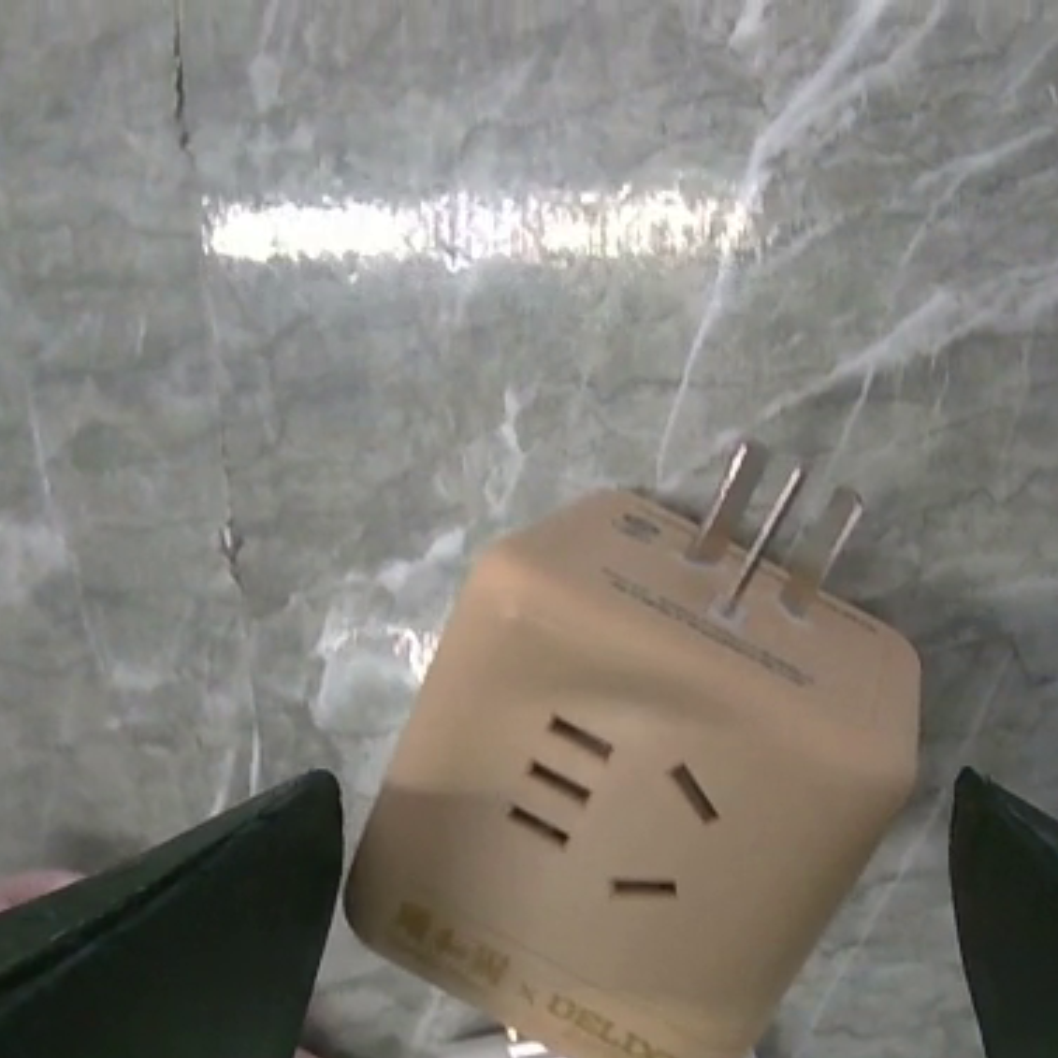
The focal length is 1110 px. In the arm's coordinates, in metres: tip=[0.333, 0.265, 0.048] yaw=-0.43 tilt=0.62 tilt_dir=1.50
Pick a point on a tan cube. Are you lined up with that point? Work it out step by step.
Tan cube: pixel (601, 843)
Where the gripper would land if it went straight down: (638, 804)
Gap right in the picture: about 0.002 m
Gap up in the picture: about 0.004 m
Picture right, in the arm's axes = (cos(yaw), sin(yaw)) = (cos(-0.43), sin(-0.43)) = (0.909, -0.417)
Picture up, in the arm's axes = (-sin(yaw), cos(yaw)) = (0.417, 0.909)
Move = gap right * picture right + gap up * picture up = 0.002 * (0.909, -0.417) + 0.004 * (0.417, 0.909) = (0.003, 0.003) m
Goal = tip + move = (0.333, 0.265) + (0.003, 0.003) = (0.336, 0.268) m
Distance to move = sqrt(0.003^2 + 0.003^2) = 0.004 m
Lined up (within 0.02 m)? 0.004 < 0.02, so yes
